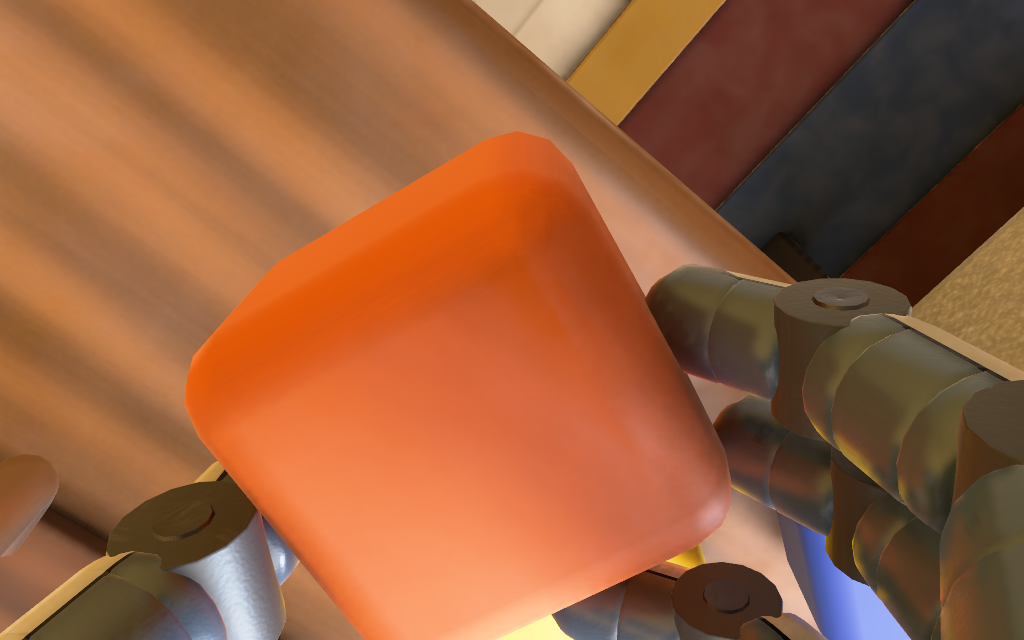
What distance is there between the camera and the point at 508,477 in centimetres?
10.4

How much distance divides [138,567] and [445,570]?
3.8cm

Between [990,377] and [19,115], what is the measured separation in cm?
23.8

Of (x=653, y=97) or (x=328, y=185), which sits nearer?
(x=328, y=185)

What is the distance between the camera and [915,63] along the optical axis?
3.031ft

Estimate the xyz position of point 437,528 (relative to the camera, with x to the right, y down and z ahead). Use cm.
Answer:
(-1.0, 2.7, 10.6)

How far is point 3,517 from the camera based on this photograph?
194 mm

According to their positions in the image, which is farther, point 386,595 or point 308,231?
point 308,231

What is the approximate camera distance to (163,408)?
257mm

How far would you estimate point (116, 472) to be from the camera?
0.267 metres

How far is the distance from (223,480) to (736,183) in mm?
950

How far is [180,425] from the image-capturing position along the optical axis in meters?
0.260

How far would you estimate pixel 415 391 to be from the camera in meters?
0.099

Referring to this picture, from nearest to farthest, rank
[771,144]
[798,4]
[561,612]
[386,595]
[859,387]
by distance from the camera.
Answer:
[859,387] < [386,595] < [561,612] < [798,4] < [771,144]

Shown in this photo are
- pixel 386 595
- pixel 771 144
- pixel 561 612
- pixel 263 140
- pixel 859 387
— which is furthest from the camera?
pixel 771 144

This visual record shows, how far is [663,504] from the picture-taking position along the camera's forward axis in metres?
0.105

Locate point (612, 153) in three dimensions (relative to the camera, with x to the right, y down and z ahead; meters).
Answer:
(0.028, -0.046, 0.227)

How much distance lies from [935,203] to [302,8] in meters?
0.959

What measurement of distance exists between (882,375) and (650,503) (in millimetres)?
33

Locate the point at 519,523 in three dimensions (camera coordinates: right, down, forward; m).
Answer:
(0.001, 0.026, 0.106)

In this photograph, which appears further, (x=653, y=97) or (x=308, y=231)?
(x=653, y=97)

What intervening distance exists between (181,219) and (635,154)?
5.15 inches

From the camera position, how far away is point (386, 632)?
11.3cm
